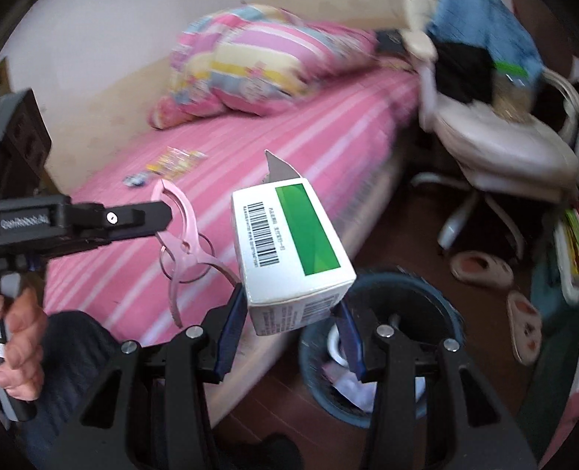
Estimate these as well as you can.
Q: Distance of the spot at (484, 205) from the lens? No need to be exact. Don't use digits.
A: sixty-five centimetres
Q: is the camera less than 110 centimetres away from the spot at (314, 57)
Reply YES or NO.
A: YES
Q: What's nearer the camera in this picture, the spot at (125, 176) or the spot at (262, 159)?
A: the spot at (262, 159)
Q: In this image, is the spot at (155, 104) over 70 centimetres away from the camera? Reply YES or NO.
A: YES
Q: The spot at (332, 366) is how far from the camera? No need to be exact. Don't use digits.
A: thirty-seven centimetres
